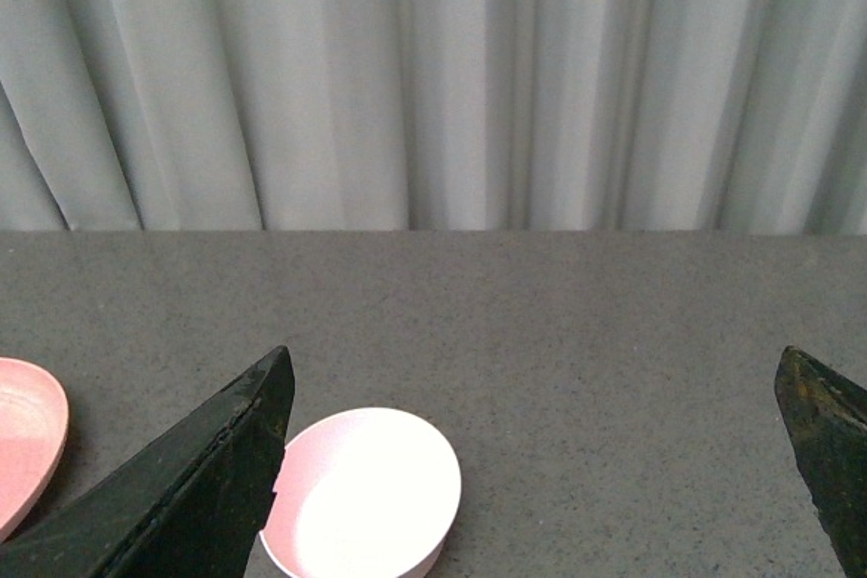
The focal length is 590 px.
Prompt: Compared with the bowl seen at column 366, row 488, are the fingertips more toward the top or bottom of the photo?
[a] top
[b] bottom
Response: a

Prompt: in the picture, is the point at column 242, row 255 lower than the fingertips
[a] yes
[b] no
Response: b

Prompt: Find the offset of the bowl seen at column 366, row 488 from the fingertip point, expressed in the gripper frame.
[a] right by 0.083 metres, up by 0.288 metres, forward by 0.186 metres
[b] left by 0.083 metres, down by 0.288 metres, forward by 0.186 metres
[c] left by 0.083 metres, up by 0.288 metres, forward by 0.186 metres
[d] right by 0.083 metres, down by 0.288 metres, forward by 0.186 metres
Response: b

